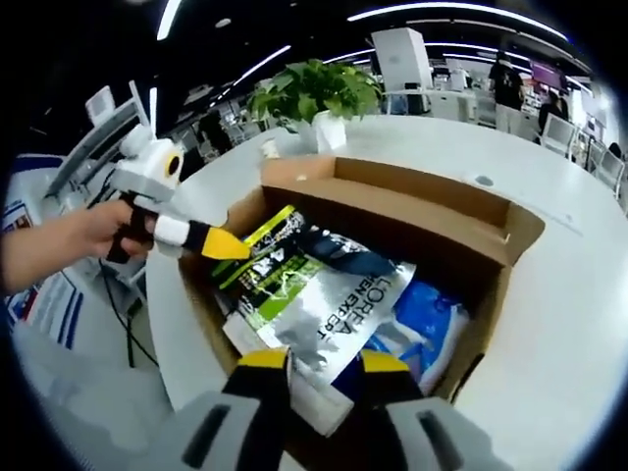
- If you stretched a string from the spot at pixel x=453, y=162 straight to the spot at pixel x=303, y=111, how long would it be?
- My estimate is 36.4 cm.
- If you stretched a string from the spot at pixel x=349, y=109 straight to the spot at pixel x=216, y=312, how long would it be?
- My estimate is 55.6 cm.
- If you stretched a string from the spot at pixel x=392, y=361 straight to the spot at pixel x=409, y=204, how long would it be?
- My estimate is 19.1 cm.
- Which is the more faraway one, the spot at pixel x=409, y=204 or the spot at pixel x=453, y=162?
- The spot at pixel x=453, y=162.
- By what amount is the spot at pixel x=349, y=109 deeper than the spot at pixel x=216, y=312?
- The gap is 26.7 cm.
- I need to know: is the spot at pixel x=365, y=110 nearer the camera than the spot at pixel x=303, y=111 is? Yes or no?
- no
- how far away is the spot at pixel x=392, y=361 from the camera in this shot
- I'd say 9.2 cm.
